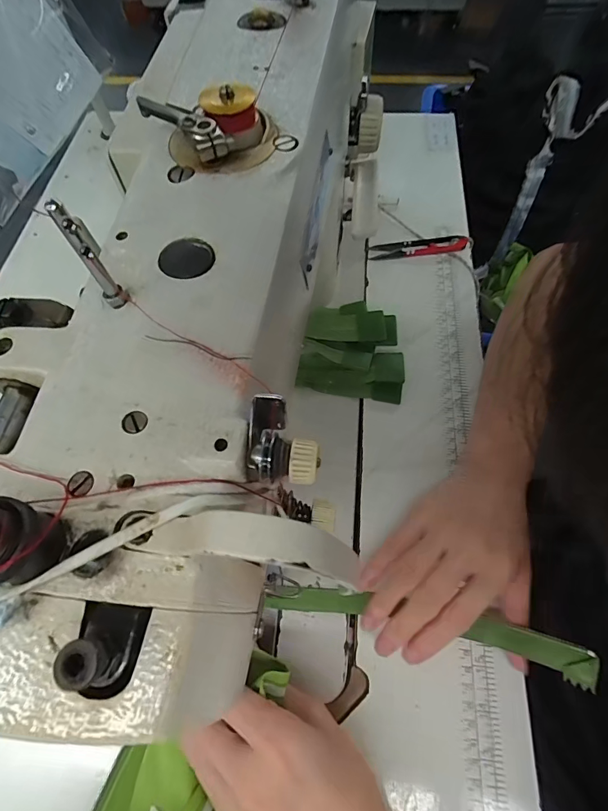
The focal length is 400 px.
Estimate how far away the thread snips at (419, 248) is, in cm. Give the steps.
Edge pixels: (368, 253), (469, 242)
True span ≈ 11.1 cm
Span in the image = √((469 - 368)² + (253 - 242)²) = 102 px
Distance from the camera = focal length × true span / span in the image = 400 × 11.1 / 102 = 43.5 cm
